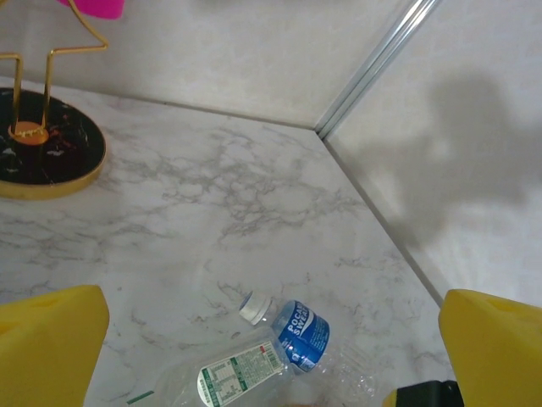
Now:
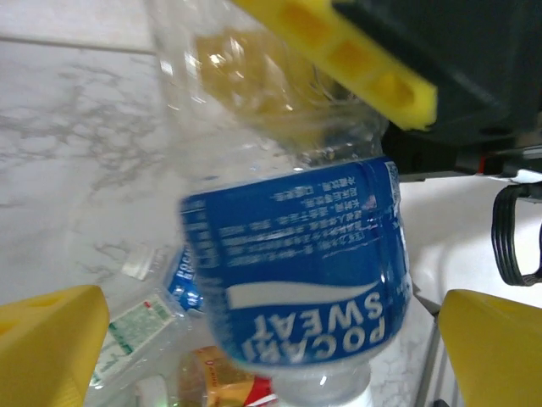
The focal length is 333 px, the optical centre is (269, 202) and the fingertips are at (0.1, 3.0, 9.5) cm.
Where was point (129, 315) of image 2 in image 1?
[247, 354]
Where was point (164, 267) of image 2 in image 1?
[272, 317]
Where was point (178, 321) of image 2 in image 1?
[283, 372]
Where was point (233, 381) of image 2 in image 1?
out of view
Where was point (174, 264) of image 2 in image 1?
[282, 316]
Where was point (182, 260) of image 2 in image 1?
[294, 316]
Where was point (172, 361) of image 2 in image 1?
out of view
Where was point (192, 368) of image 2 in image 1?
out of view
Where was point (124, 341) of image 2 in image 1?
[241, 377]
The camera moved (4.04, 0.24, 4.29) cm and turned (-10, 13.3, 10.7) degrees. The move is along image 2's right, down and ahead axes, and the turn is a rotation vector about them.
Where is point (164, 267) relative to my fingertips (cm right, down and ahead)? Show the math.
Same point in image 1: (272, 317)
Lens distortion: small
Corrected for the turn = (272, 317) rotated by (10, -13.3, -10.7) degrees = (211, 261)
Parallax in x = 211 - 164 = 47 px
Pixels from centre = 211 - 269 = -58 px
Depth = (focal length · move right - pixels from centre · move ahead) / parallax = (333 · 4.04 - (-58) · 4.29) / 47 = (1345.32 - (-248.82)) / 47 = 1594.14 / 47 = 33.9 cm
Right of the camera = (x - centre x) · depth / focal length = (164 - 269) · 33.9 / 333 = -10.7 cm
Down from the camera = (y - centre y) · depth / focal length = (267 - 202) · 33.9 / 333 = 6.6 cm
From the fingertips = (right, down, depth) - fingertips = (-10.7, 6.6, 33.9) - (0.1, 3.0, 9.5) = (-10.8, 3.6, 24.4) cm
If I closed now, would that point be between the fingertips? no
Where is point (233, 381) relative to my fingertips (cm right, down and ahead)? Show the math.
Same point in image 1: out of view, so can't triangulate
Depth ≈ 25.9 cm
Right of the camera ≈ -2.9 cm
Down from the camera ≈ 14.1 cm
From the fingertips = (right, down, depth) - fingertips = (-2.9, 14.1, 25.9) - (0.1, 3.0, 9.5) = (-3.0, 11.1, 16.4) cm
If I closed now, would that point be between the fingertips? no
